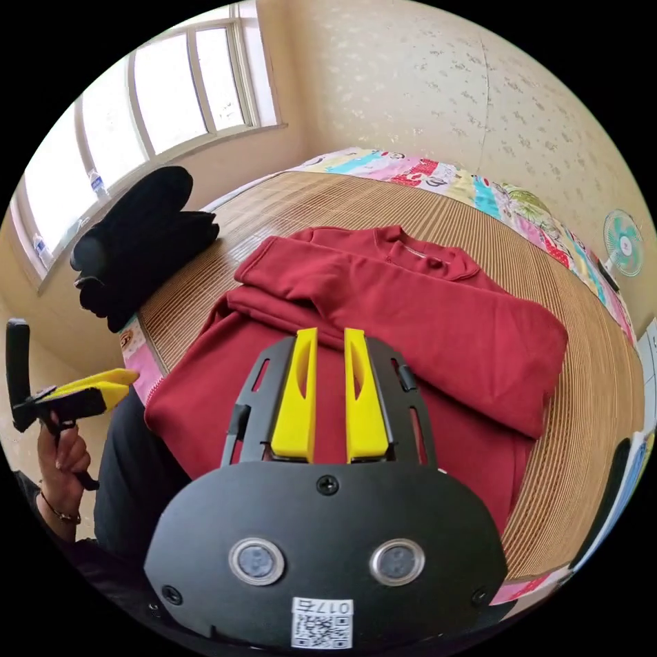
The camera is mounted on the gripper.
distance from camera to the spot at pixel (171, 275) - 392 mm
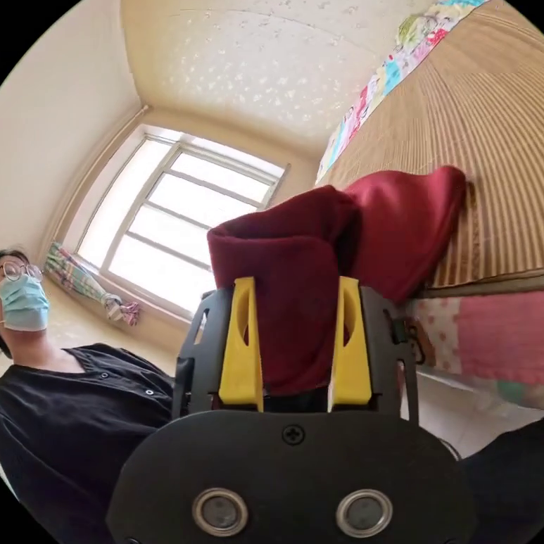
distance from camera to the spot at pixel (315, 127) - 1568 mm
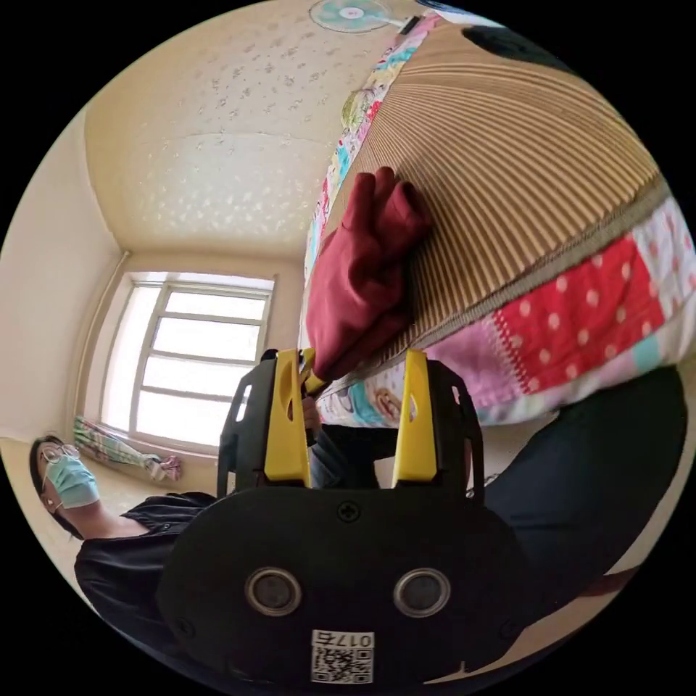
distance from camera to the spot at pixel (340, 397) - 422 mm
